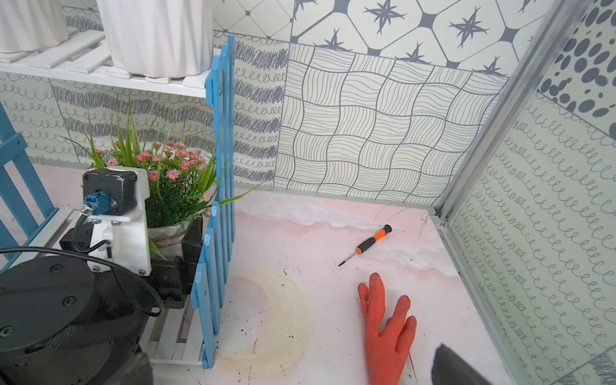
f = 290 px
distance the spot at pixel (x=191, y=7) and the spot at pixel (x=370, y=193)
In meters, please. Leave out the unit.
0.514
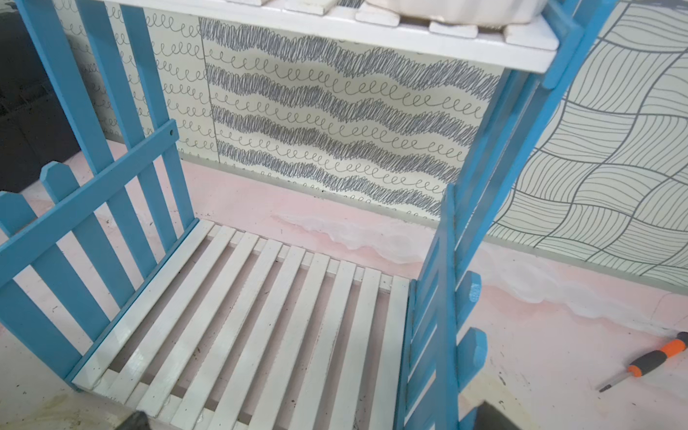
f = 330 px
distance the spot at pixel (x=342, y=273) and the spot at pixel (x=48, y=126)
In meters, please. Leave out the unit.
0.461
